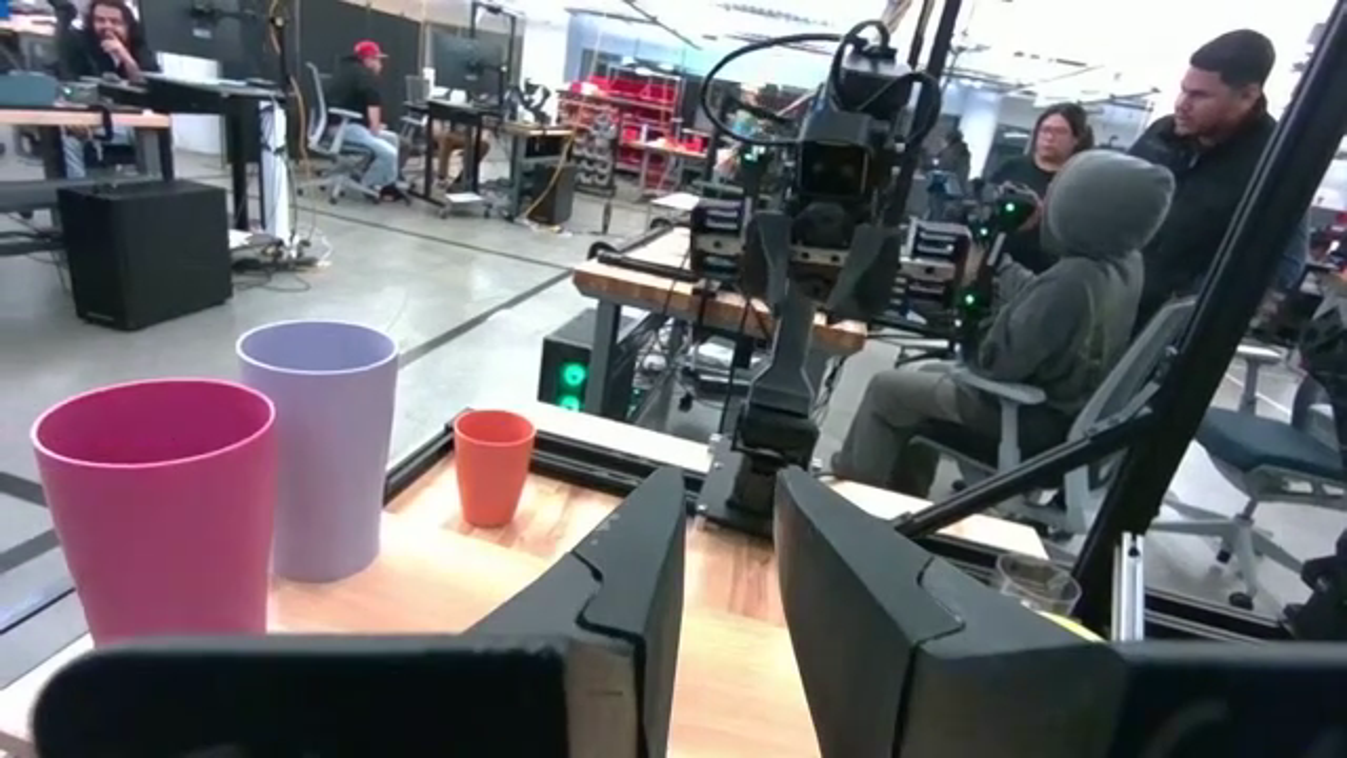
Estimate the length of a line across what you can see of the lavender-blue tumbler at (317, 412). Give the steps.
Actual size ≈ 14.4 cm
Edges: (317, 321), (317, 580)
Size in the image = 580 - 321 = 259 px
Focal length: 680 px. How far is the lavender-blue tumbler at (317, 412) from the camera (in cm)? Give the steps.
Depth = focal length · actual size / size in the image = 680 · 14.4 / 259 = 37.8 cm
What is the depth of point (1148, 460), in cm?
65.9
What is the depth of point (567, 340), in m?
2.331
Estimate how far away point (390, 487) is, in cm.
68.9
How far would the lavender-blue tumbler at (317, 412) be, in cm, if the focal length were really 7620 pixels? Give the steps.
Depth = focal length · actual size / size in the image = 7620 · 14.4 / 259 = 423.7 cm
